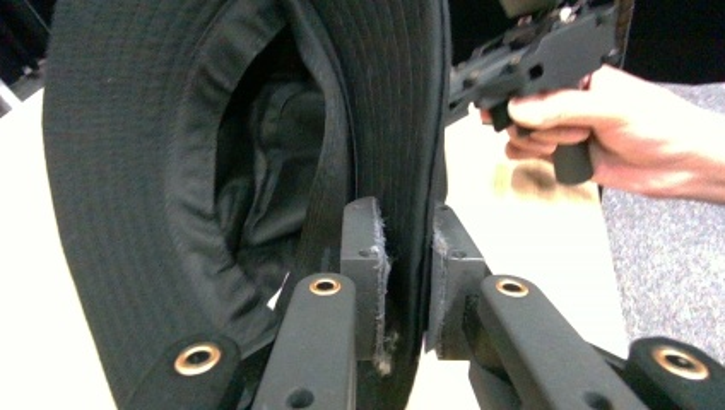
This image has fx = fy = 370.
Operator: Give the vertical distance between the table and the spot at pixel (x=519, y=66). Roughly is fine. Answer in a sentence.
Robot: Relative to the table, the height of the spot at pixel (x=519, y=66) is 13 centimetres.
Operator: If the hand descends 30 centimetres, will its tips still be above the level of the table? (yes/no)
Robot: No
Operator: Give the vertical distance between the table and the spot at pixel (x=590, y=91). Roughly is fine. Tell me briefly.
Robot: The spot at pixel (x=590, y=91) is 11 centimetres above the table.
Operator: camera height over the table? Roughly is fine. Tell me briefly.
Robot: The lens's height over the table is 23 centimetres.
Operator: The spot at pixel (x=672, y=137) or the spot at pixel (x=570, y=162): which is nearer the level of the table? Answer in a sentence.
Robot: Of the spot at pixel (x=672, y=137) and the spot at pixel (x=570, y=162), the spot at pixel (x=570, y=162) is lower.
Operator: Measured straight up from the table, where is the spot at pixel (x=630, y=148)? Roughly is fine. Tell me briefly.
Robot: The spot at pixel (x=630, y=148) is 8 centimetres above the table.
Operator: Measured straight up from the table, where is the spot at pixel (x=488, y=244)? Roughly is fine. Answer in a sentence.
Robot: Measured up from the table, the spot at pixel (x=488, y=244) is at 0 centimetres.
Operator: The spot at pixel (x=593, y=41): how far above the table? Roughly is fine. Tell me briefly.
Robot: The spot at pixel (x=593, y=41) is 13 centimetres above the table.
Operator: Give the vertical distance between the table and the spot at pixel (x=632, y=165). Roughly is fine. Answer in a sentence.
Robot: Relative to the table, the height of the spot at pixel (x=632, y=165) is 6 centimetres.
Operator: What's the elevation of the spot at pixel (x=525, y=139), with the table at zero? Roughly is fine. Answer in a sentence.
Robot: Relative to the table, the height of the spot at pixel (x=525, y=139) is 7 centimetres.
